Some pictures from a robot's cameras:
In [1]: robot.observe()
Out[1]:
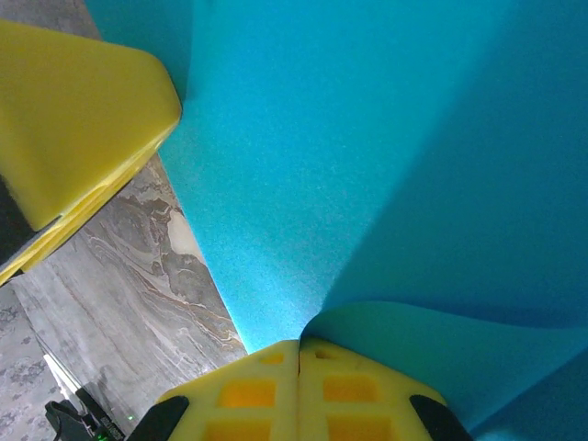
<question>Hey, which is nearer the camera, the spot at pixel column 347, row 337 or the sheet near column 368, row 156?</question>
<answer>The sheet near column 368, row 156</answer>
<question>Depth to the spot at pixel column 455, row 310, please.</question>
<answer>0.061 meters</answer>
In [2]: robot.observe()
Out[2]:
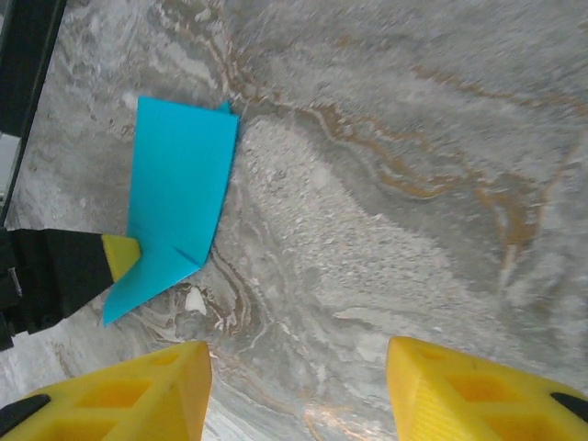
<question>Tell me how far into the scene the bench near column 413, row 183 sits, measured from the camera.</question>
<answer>0.169 meters</answer>
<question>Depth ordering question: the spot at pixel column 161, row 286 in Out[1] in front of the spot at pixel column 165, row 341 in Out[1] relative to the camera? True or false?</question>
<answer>True</answer>
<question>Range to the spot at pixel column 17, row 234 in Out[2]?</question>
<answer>0.225 meters</answer>
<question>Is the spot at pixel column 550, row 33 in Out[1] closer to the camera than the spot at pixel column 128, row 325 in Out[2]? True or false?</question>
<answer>True</answer>
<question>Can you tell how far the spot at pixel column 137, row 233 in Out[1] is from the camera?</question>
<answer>0.141 meters</answer>
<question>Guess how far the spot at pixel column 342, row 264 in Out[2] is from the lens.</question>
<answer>0.188 meters</answer>
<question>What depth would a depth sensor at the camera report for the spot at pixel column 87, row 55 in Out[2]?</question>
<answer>0.350 meters</answer>
